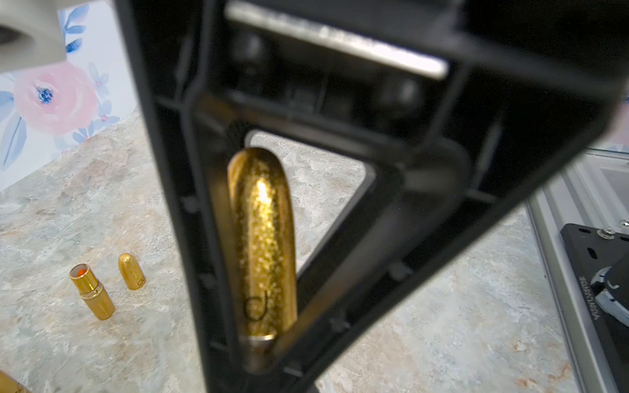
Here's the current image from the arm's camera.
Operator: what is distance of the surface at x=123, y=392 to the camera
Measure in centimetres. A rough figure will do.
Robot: Somewhere near 21 cm.
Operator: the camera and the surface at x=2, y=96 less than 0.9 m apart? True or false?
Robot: True
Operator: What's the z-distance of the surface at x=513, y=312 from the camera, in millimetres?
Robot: Depth: 308 mm.
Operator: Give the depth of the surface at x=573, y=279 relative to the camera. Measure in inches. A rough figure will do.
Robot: Around 13 in.
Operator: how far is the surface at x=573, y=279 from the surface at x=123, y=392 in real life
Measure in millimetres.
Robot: About 431 mm apart.
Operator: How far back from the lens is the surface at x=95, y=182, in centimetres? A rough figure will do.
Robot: Roughly 41 cm.
